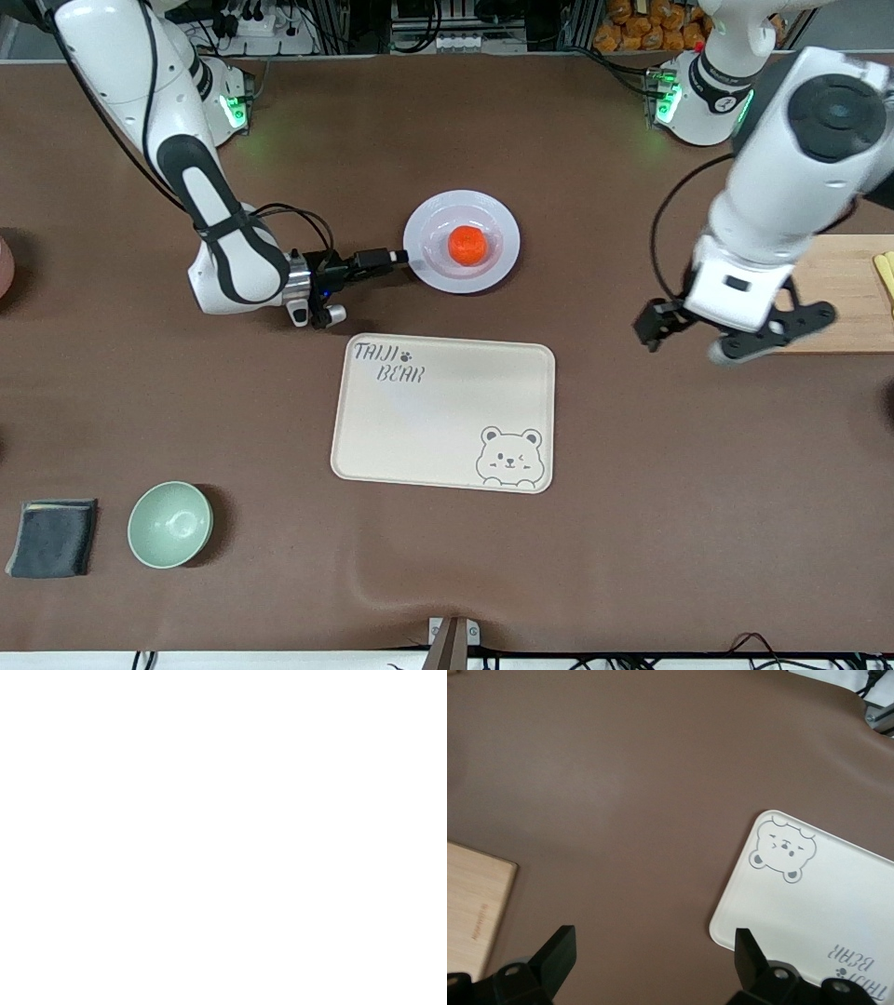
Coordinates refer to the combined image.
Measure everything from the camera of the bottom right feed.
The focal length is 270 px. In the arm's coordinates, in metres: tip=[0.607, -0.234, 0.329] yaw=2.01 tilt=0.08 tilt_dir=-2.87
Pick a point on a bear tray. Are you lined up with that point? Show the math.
Bear tray: pixel (810, 893)
Spot straight below the gripper: (665, 873)
Gap right in the picture ≈ 0.270 m
Gap up in the picture ≈ -0.045 m
Picture right, in the arm's axes = (cos(yaw), sin(yaw)) = (cos(2.01), sin(2.01)) = (-0.425, 0.905)
Picture up, in the arm's axes = (-sin(yaw), cos(yaw)) = (-0.905, -0.425)
Move = gap right × picture right + gap up × picture up = 0.270 × (-0.425, 0.905) + (-0.045) × (-0.905, -0.425) = (-0.074, 0.263) m
Goal = tip + move = (0.607, -0.234) + (-0.074, 0.263) = (0.533, 0.029) m
Distance to move = √((-0.074)² + 0.263²) = 0.273 m
Lined up (within 0.02 m)? 0.273 ≥ 0.02, so no
